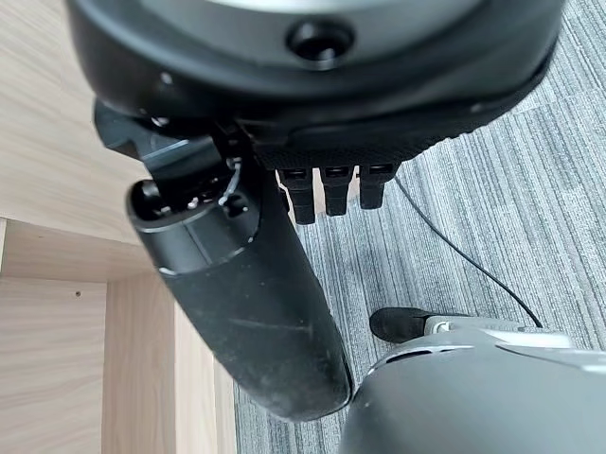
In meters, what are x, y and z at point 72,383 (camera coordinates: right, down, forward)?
(-0.490, 0.315, 0.607)

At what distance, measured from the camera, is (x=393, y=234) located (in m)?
0.612

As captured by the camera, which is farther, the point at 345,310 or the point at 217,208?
the point at 345,310

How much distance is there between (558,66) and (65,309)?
3.731 feet

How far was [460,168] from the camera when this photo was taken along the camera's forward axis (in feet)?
1.945

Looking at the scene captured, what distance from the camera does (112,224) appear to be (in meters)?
0.388

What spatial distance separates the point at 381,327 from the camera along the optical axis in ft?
1.854

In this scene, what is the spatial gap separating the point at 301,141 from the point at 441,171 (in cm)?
62.8

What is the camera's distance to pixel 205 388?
22.80 inches

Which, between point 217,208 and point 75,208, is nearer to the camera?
point 217,208

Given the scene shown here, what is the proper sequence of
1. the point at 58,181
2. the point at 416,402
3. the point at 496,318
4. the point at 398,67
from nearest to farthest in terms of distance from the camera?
the point at 398,67 < the point at 416,402 < the point at 58,181 < the point at 496,318

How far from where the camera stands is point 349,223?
65.1 cm

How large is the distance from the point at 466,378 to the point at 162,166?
0.132m

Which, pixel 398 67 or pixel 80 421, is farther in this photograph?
pixel 80 421

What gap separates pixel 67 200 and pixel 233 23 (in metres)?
0.379

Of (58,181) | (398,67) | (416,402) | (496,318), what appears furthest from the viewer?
(496,318)

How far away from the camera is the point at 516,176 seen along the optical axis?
0.557 metres

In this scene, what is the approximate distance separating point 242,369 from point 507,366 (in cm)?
10.9

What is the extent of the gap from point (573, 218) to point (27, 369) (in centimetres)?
105.5

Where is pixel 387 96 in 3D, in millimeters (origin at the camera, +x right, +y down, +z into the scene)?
(14, -24, 48)

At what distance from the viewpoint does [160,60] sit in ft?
0.142

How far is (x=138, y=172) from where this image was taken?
0.313 m

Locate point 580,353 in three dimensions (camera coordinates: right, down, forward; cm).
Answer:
(12.5, 5.3, 12.7)
